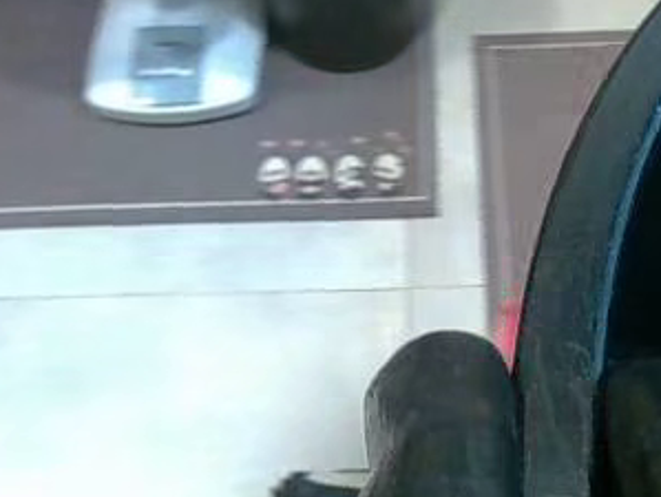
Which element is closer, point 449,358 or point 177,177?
point 449,358

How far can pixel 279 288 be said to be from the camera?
1058 millimetres

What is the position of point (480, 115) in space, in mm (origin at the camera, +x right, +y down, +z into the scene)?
(196, -172, 1137)

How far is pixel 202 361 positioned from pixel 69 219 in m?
0.27

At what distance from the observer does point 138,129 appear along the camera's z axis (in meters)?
1.20

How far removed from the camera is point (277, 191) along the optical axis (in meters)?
1.13

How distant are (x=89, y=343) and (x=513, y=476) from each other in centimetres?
103.6

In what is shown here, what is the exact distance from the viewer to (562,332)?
92 mm

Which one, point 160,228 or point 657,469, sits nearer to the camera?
point 657,469

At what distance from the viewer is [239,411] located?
3.245 ft

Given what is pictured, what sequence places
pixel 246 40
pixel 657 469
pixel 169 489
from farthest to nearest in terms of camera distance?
pixel 246 40
pixel 169 489
pixel 657 469

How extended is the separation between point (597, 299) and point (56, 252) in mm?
1092

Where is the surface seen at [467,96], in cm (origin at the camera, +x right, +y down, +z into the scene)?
(18.1, -20.0, 115.4)

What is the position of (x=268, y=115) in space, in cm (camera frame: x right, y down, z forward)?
(-7.6, -17.2, 118.5)

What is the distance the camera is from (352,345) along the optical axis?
1006mm

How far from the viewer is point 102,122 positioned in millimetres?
1218

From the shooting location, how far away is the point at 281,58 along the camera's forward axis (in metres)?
1.23

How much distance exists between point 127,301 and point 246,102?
11.89 inches

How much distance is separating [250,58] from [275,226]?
0.829 feet

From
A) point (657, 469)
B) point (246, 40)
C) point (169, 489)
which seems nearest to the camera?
point (657, 469)

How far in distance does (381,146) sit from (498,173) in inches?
6.06

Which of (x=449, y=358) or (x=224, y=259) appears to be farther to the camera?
(x=224, y=259)

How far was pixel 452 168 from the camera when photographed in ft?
3.62
